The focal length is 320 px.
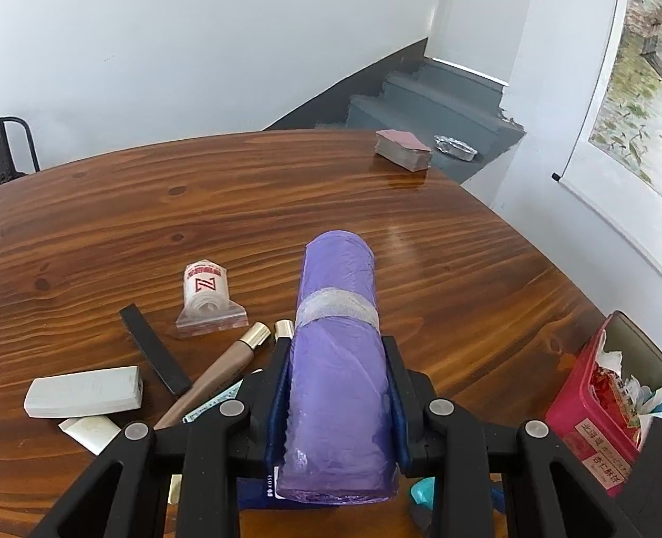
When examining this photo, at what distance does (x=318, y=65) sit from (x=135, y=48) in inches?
39.76

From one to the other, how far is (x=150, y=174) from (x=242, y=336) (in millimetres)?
355

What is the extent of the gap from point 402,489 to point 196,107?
1786 millimetres

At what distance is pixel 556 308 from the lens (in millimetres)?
342

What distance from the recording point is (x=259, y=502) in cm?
14.6

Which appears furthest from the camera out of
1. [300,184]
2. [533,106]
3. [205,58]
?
[205,58]

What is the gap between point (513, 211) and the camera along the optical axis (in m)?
1.341

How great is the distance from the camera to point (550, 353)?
0.935ft

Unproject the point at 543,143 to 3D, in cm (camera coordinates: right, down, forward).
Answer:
(92.8, -54.5, 110.7)

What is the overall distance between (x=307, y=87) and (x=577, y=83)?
1.404 metres

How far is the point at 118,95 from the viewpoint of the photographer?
3.914ft

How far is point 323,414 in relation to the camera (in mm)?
78

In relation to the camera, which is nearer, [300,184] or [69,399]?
[69,399]

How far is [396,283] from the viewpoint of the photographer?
1.092 feet

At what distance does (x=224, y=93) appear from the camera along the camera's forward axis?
146.6 centimetres

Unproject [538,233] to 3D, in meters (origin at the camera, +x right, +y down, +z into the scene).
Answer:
(0.930, -0.158, 1.228)

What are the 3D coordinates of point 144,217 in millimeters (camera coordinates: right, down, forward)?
(-233, -64, 352)

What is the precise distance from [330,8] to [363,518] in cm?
194.6

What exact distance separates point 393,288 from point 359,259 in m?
0.205

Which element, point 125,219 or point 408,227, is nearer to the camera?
point 125,219

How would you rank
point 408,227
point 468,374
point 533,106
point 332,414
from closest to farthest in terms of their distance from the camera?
point 332,414
point 468,374
point 408,227
point 533,106

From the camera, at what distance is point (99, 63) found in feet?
3.372
